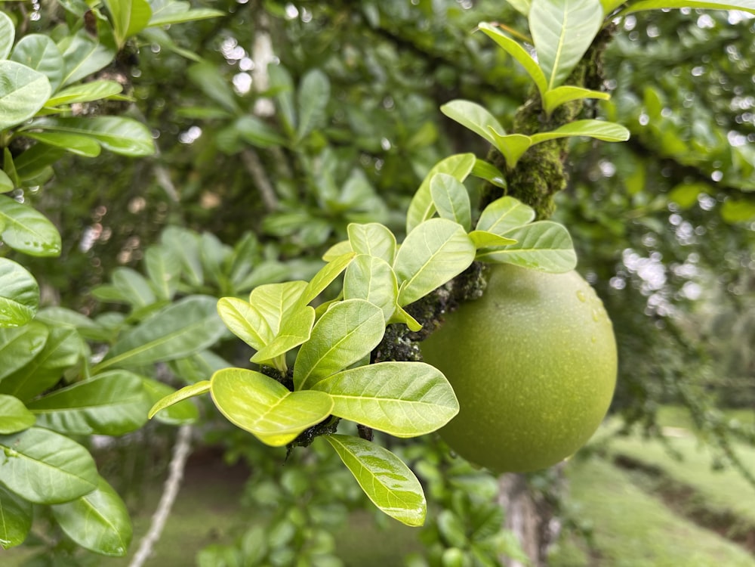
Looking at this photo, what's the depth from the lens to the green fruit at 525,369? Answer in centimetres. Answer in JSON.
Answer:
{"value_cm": 52.7}
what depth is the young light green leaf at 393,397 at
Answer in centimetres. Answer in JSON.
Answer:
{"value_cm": 37.0}
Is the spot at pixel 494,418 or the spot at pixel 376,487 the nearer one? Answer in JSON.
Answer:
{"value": "spot at pixel 376,487"}
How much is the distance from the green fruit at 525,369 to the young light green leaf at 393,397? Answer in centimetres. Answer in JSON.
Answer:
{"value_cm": 18.8}
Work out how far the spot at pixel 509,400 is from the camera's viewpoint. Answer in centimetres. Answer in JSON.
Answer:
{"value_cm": 52.7}
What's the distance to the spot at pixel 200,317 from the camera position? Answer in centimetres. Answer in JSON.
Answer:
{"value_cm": 72.0}
